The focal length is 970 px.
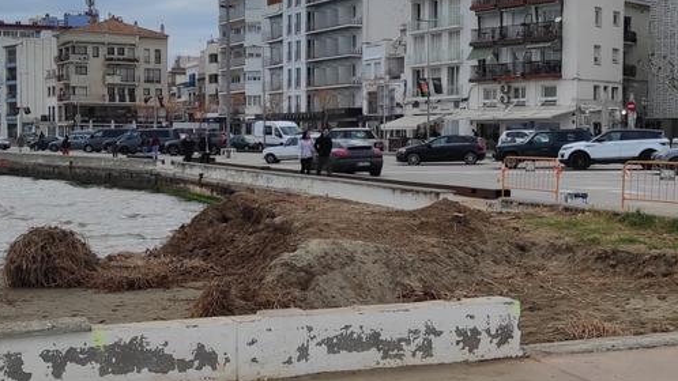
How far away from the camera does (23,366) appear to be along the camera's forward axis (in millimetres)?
6607

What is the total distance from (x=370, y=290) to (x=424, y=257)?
1971 millimetres

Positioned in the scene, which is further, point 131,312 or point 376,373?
point 131,312

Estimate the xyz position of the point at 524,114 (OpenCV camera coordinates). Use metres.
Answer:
(12.94, -5.26, 67.39)

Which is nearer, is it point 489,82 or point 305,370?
point 305,370

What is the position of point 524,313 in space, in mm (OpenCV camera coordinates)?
(2044, 1355, 10627)

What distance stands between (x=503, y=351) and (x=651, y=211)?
9412mm

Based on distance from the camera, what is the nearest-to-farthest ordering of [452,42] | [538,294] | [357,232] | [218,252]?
[538,294]
[357,232]
[218,252]
[452,42]

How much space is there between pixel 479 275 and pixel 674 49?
59560 mm

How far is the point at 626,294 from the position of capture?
11.7m

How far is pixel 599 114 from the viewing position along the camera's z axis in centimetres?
6870

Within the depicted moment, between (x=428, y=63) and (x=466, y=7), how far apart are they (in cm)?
594

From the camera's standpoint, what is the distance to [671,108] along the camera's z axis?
68449 millimetres

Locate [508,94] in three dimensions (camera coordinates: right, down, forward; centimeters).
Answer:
(1243, -703, 7098)

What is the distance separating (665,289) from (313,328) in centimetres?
613

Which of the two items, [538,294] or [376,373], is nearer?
[376,373]

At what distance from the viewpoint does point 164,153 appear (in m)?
65.0

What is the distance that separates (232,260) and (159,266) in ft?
4.60

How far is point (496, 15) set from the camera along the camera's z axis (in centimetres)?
7379

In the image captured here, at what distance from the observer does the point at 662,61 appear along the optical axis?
2701 inches

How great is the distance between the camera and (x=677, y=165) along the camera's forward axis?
1858cm

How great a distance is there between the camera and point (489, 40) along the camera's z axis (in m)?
73.0

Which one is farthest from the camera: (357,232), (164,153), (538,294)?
(164,153)
